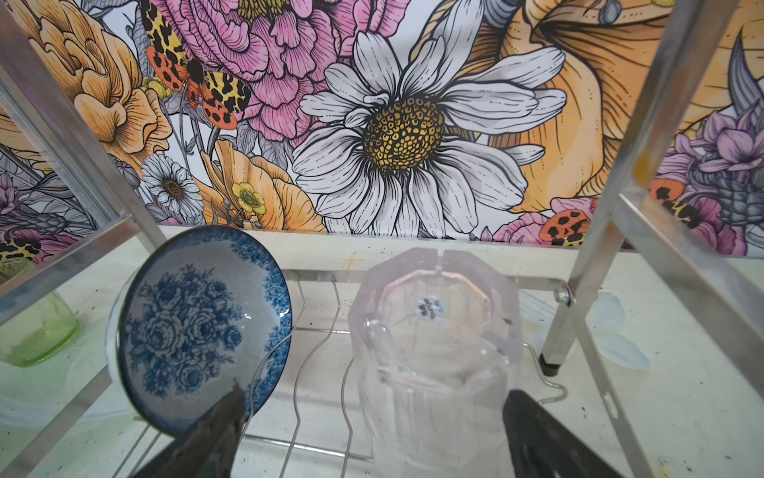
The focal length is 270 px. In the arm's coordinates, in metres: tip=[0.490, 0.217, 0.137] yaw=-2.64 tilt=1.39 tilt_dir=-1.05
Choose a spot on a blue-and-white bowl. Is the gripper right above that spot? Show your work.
Blue-and-white bowl: pixel (198, 331)
Going straight down, the gripper lands: below the image
Offset right in the image ≈ -0.135 m
Offset up in the image ≈ 0.081 m
Image right, in the arm's axes = (cos(yaw), sin(yaw)) = (cos(-2.64), sin(-2.64)) = (-0.877, -0.481)
Image up, in the arm's axes = (-sin(yaw), cos(yaw)) = (0.481, -0.877)
Move = offset right × image right + offset up × image up = -0.135 × (-0.877, -0.481) + 0.081 × (0.481, -0.877) = (0.157, -0.006) m
Goal = tip + move = (0.490, 0.217) + (0.157, -0.006) = (0.647, 0.211) m
Length of the move = √(0.157² + (-0.006)²) = 0.157 m
Lined up (within 0.02 m)? 0.157 ≥ 0.02, so no
